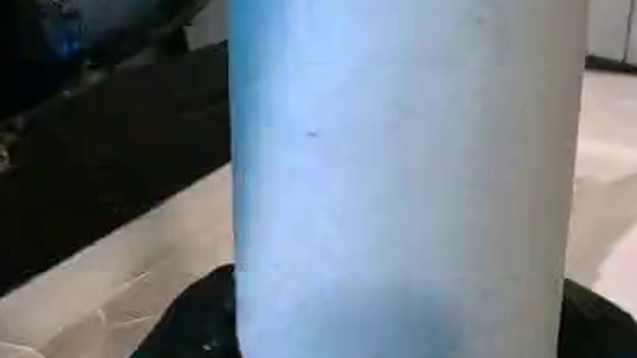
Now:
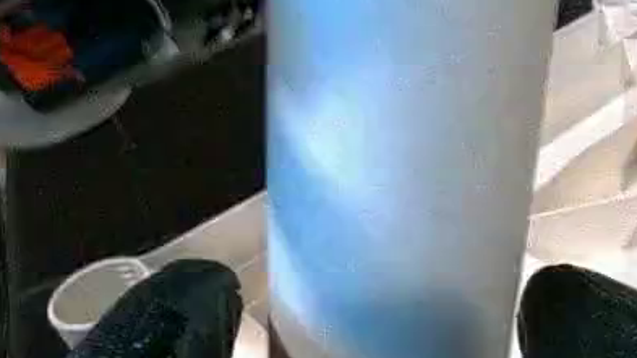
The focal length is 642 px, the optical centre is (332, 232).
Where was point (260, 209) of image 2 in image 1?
[85, 264]
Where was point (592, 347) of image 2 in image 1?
on the gripper
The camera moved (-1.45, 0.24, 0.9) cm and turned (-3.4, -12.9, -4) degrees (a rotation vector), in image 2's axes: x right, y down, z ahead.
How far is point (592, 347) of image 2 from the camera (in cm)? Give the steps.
Match in image 1: it moves with the camera, so can't triangulate
Estimated depth ≈ 8.5 cm
